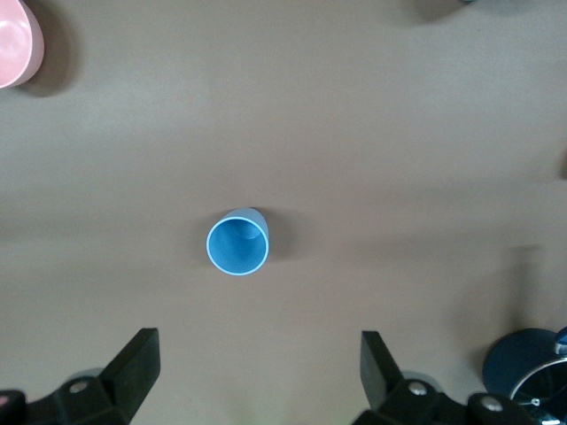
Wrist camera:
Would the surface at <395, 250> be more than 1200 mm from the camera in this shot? No.
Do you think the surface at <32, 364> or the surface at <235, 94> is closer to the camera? The surface at <235, 94>.
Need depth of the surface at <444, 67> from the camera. Approx. 469 mm.
